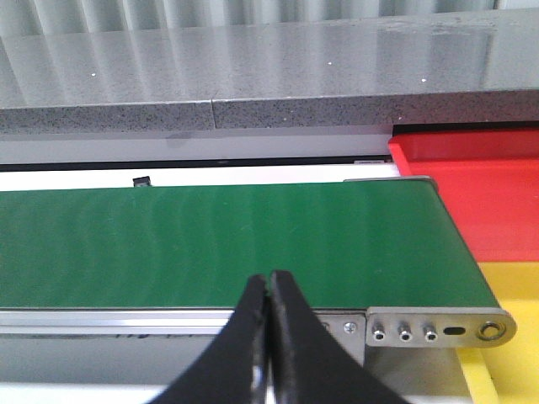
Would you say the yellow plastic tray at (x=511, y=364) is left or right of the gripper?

right

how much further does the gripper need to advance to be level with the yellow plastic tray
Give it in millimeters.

121 mm

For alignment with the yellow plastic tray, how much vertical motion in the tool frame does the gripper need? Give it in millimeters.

down 132 mm

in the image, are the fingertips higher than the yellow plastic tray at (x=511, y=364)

yes

